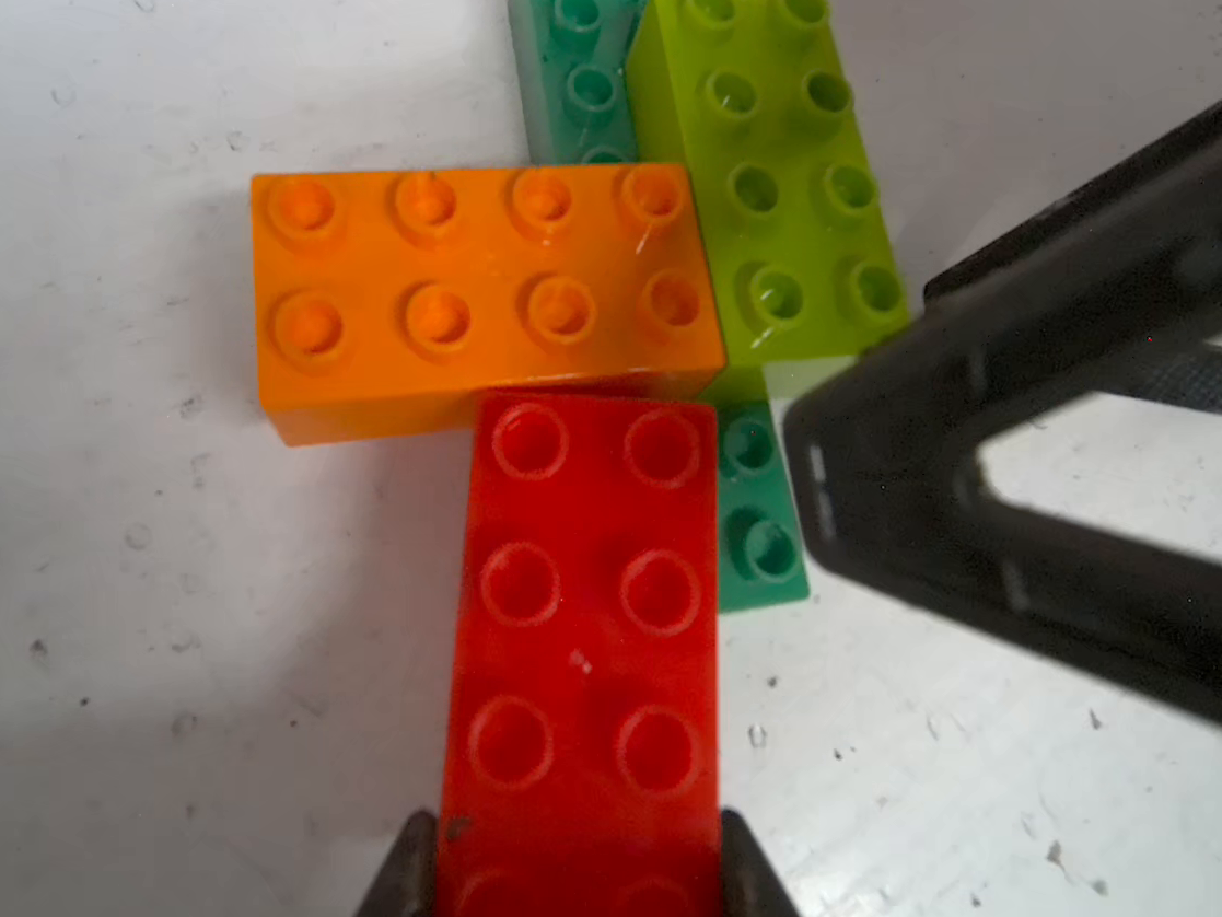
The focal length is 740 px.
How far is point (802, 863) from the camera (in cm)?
12.7
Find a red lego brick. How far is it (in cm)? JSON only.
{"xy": [578, 855], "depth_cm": 8.0}
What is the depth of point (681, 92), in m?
0.117
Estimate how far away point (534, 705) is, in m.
0.084
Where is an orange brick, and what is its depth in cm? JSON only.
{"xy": [439, 289], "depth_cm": 9.7}
